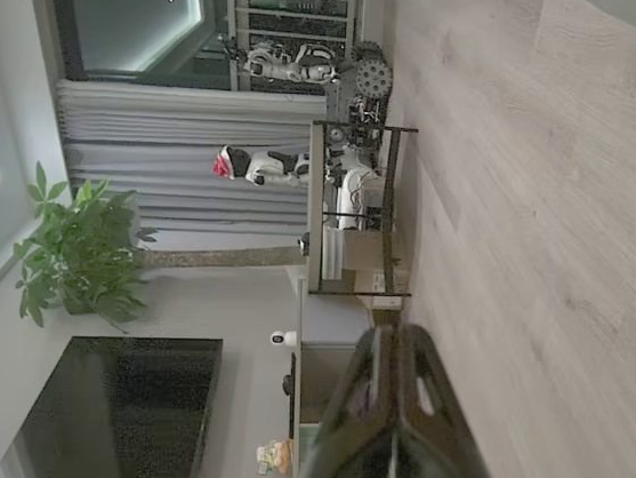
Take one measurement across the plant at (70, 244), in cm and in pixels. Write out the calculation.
Actual span ~ 73.9 cm
Edge pixels: (15, 244), (133, 244)
Span in the image = 133 - 15 = 118 px
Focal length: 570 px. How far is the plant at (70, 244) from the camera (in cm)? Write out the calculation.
Distance = focal length * actual span / span in the image = 570 * 73.9 / 118 = 357.0 cm
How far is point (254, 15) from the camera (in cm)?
389.9
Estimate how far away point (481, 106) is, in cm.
162.8
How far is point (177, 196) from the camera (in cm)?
400.0
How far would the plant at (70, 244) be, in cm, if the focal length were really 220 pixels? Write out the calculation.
Distance = focal length * actual span / span in the image = 220 * 73.9 / 118 = 137.8 cm
